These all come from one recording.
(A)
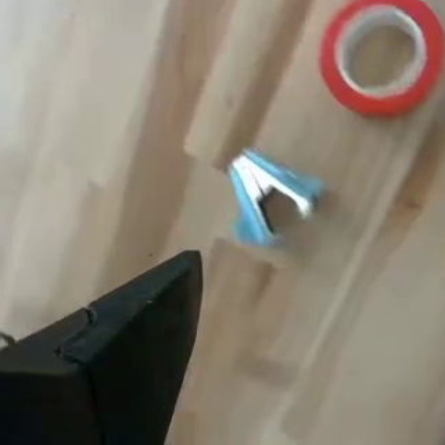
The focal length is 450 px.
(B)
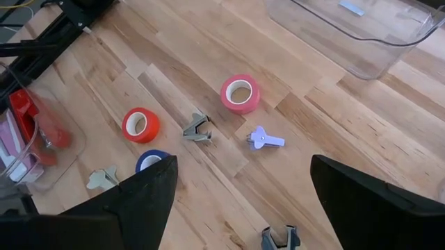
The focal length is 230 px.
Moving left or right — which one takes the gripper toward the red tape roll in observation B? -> left
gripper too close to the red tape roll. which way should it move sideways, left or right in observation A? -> left
